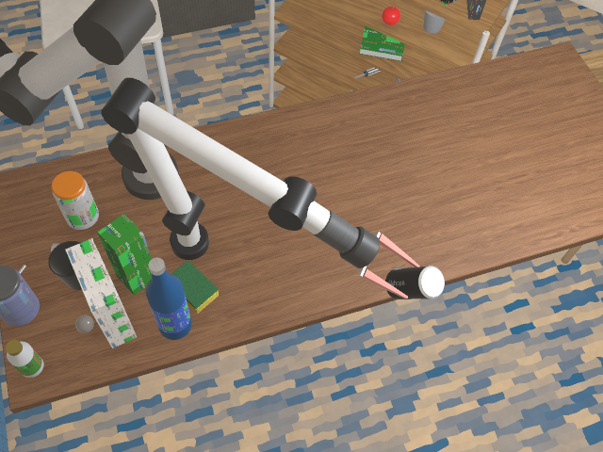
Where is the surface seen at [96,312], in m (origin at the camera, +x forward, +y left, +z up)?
(1.340, 0.408, -0.171)

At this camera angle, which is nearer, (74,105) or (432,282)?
(432,282)

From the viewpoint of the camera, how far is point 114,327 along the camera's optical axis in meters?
1.430

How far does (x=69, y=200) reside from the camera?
154.5cm

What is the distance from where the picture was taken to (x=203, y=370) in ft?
7.690

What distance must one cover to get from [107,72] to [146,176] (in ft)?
1.170

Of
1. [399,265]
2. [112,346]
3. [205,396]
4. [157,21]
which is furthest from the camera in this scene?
[157,21]

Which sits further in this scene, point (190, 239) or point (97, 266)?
point (190, 239)

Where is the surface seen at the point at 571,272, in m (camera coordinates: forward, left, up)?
(2.600, -1.042, -0.180)

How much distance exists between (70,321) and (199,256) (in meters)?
0.328

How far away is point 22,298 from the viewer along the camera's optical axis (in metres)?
1.450

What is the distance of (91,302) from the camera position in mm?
1334

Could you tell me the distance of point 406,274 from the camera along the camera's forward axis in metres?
1.377

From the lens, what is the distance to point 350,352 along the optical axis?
239.9 centimetres

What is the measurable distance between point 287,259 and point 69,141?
1561 millimetres

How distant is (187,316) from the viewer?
4.865ft

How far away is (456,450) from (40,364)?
4.610 ft
